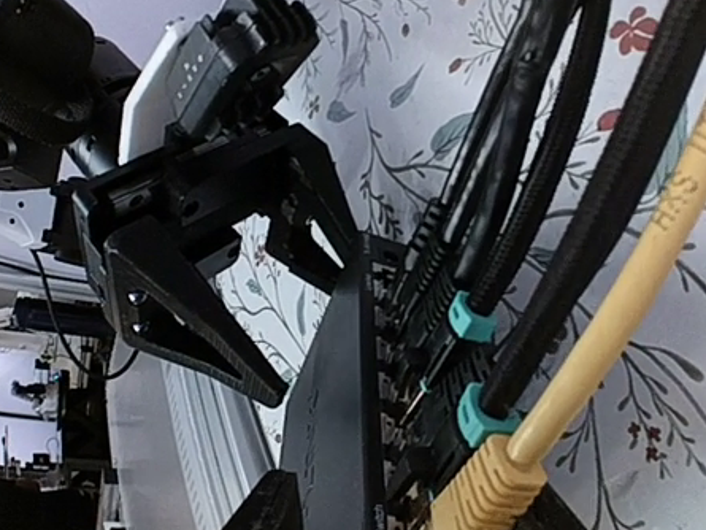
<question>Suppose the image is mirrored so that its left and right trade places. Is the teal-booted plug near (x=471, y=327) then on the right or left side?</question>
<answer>left</answer>
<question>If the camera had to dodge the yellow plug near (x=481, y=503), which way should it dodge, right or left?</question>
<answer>left</answer>
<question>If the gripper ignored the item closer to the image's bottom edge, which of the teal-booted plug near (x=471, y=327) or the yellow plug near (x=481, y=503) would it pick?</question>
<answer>the teal-booted plug</answer>
